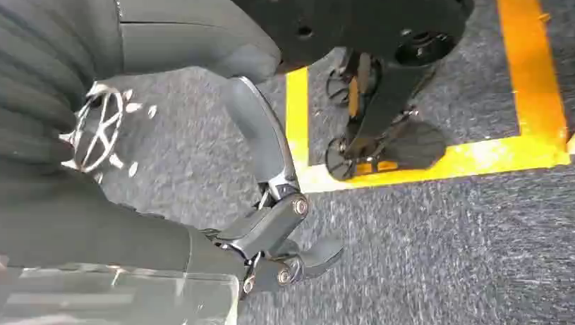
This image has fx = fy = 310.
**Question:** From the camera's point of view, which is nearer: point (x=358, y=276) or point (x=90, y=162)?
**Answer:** point (x=358, y=276)

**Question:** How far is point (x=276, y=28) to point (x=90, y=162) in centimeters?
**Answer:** 122.1 centimeters

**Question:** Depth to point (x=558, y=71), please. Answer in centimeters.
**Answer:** 57.7 centimeters

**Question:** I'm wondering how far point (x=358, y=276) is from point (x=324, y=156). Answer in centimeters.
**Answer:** 28.6 centimeters

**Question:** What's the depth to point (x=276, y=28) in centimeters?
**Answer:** 17.7 centimeters

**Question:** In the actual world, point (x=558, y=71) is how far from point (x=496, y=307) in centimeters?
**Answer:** 45.1 centimeters

